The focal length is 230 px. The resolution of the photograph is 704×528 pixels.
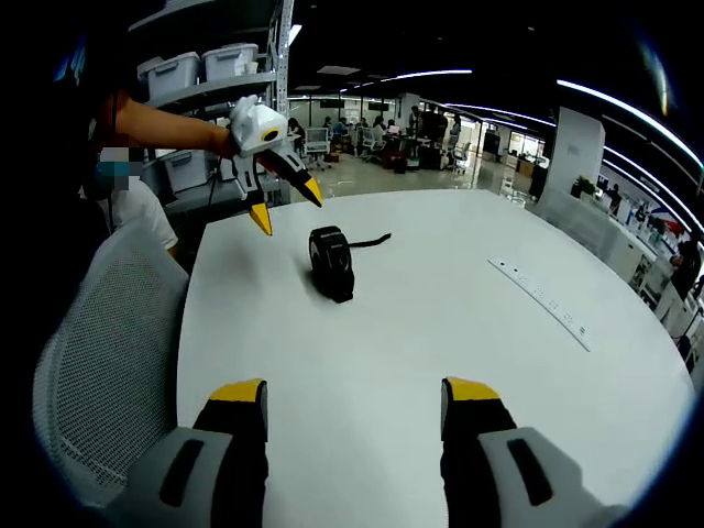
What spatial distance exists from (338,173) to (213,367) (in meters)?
4.197

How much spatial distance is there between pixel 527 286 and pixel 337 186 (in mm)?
3222

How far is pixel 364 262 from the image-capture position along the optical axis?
41.2 cm

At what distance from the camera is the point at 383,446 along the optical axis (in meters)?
0.173

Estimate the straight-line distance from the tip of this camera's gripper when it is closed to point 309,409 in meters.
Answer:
0.119

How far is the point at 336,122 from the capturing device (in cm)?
523.9

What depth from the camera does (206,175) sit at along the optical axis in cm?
101.9

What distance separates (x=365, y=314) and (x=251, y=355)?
160 mm

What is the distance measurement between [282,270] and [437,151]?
527.6 cm

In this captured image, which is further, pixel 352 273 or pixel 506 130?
pixel 506 130

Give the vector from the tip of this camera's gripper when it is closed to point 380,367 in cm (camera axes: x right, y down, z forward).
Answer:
(2.3, 4.6, 12.1)

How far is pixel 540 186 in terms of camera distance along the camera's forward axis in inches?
141.03

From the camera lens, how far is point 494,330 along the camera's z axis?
287 mm

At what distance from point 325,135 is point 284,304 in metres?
4.266

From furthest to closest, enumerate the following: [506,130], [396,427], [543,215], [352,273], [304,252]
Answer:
[506,130] → [543,215] → [304,252] → [352,273] → [396,427]

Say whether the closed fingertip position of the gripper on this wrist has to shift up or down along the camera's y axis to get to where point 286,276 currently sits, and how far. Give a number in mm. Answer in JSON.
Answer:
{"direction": "up", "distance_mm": 54}

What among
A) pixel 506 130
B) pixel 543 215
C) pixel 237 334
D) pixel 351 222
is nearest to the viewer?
pixel 237 334

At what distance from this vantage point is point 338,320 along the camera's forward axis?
0.303m

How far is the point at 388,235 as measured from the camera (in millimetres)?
485

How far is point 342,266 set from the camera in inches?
12.36

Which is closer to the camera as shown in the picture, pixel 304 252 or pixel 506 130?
pixel 304 252

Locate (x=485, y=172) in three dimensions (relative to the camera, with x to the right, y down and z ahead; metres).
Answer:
(3.025, -2.329, 4.453)

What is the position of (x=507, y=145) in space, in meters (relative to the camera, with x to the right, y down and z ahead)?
(4.136, -3.443, 4.647)

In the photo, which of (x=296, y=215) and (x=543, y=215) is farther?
(x=543, y=215)

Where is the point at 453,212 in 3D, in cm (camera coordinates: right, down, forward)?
(29.8, -18.0, 64.7)

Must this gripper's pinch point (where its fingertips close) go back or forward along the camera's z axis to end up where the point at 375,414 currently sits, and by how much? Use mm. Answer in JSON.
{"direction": "forward", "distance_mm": 76}

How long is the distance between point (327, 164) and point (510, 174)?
4447 millimetres
